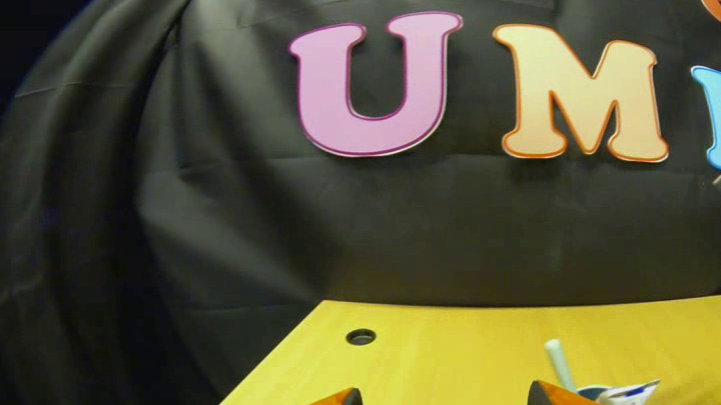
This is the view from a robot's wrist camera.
Depth-wise, the surface at (267, 334) or the surface at (451, 192): which comes first?
the surface at (451, 192)
Is the surface at (376, 210) at less than 1300mm from the camera?
yes
What's the distance from my viewpoint to the surface at (237, 394)?
353mm
Camera-to-surface at (328, 150) range?
575mm
